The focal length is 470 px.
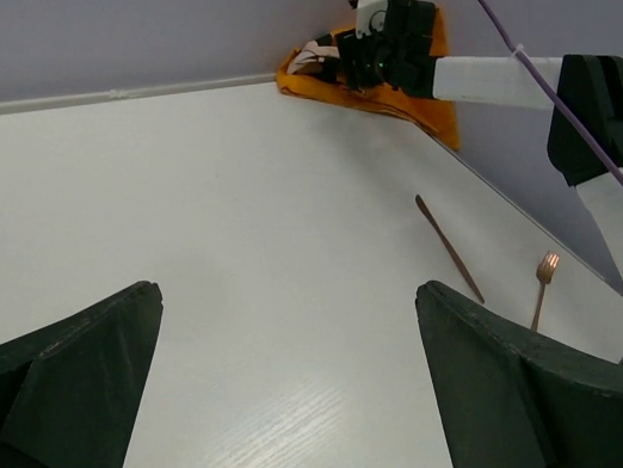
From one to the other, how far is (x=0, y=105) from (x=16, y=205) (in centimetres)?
18.9

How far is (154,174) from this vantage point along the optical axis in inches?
23.25

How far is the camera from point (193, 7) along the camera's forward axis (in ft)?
2.24

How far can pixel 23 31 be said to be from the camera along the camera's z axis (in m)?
0.56

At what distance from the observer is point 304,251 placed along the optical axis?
580 mm

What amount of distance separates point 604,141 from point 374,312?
0.29 meters

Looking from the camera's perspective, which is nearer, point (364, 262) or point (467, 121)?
point (364, 262)

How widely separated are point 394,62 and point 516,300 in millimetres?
376

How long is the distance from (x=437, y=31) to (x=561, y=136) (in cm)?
48.6

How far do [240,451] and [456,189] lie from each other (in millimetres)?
565

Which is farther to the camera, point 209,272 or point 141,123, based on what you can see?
point 141,123

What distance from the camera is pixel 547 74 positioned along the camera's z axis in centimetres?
48.7

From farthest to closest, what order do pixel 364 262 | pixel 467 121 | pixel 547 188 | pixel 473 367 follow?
pixel 467 121
pixel 547 188
pixel 364 262
pixel 473 367

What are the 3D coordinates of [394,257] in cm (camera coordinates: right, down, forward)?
(11.0, 3.1, 62.4)

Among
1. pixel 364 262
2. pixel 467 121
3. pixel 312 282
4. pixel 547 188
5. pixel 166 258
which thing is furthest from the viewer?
pixel 467 121

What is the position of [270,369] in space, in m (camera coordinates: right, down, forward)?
(-0.040, 0.133, 0.456)

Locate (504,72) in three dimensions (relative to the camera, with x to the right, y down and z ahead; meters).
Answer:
(0.219, -0.184, 0.530)

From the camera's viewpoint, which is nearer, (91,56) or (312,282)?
(312,282)

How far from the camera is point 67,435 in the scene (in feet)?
0.30

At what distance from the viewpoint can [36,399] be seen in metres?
0.08

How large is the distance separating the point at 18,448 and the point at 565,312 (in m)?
0.71

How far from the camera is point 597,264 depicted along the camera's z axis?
2.580 feet

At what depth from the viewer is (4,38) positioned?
0.56 meters
